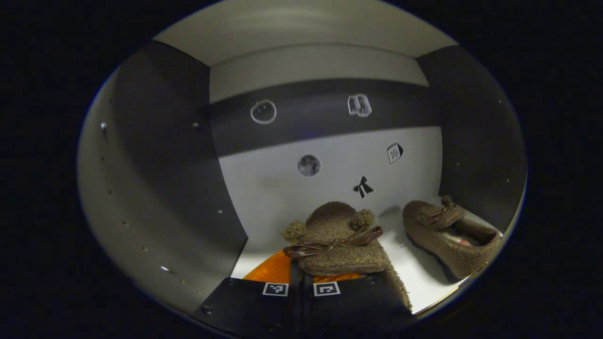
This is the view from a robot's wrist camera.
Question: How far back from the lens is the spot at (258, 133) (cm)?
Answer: 23.6

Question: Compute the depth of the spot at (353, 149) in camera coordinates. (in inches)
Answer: 9.6

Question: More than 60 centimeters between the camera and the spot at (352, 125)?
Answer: no

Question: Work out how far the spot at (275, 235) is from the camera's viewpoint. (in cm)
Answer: 29.1

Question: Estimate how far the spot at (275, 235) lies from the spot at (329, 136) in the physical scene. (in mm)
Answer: 245

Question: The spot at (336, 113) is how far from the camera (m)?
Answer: 0.226

